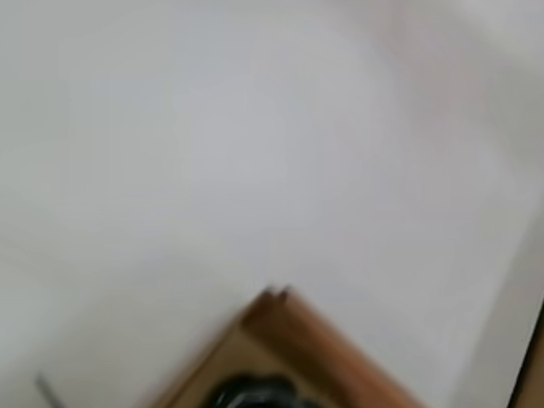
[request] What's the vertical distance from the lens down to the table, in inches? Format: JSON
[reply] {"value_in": 11.7}
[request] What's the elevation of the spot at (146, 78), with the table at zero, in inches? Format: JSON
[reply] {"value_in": 0.0}
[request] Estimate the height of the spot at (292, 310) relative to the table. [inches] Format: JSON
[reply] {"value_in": 2.1}
